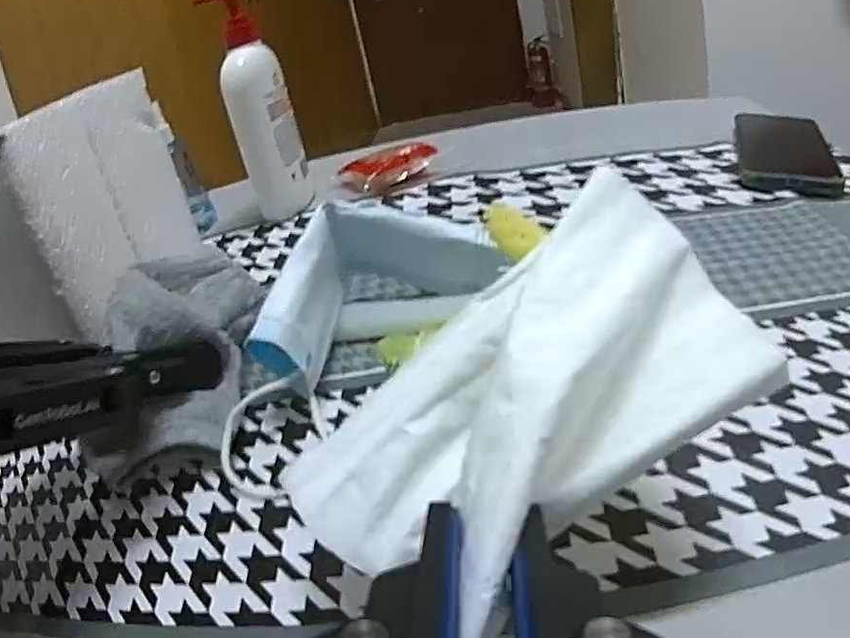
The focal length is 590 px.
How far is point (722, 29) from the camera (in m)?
1.127
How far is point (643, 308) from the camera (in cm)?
12.6
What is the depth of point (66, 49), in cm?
113.1
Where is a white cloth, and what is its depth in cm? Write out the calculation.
Location: (559, 348)
Edge pixels: (442, 330), (604, 499)
Size in pixels = sqrt((604 - 442)**2 + (499 - 330)**2) = 234 px
Actual size ~ 5.2 cm
Distance = focal length * actual size / size in pixels = 590 * 5.2 / 234 = 13.1 cm
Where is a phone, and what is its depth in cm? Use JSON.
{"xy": [785, 155], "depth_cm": 37.3}
